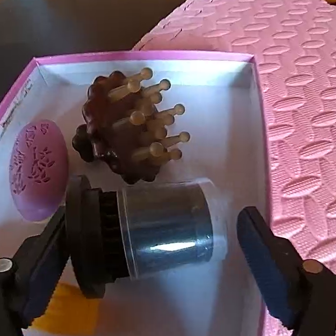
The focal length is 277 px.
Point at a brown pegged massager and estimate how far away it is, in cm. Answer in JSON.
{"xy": [134, 131], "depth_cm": 13.3}
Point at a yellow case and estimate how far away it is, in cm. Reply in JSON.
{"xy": [69, 311], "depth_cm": 9.8}
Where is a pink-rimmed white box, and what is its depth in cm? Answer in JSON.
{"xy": [235, 100], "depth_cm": 19.3}
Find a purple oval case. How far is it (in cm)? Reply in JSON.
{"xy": [38, 170], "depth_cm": 14.8}
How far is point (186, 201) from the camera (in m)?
0.110
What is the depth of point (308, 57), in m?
0.219
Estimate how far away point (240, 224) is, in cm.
10.7
